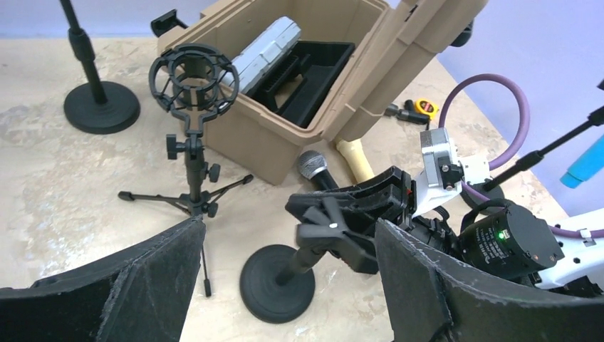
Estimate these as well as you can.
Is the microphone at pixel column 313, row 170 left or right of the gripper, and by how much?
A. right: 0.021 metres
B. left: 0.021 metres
A.
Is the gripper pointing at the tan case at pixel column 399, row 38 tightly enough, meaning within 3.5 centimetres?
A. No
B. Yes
A.
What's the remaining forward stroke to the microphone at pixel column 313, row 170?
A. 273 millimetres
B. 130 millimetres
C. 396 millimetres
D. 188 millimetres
A.
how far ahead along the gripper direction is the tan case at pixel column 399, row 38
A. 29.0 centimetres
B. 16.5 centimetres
B.
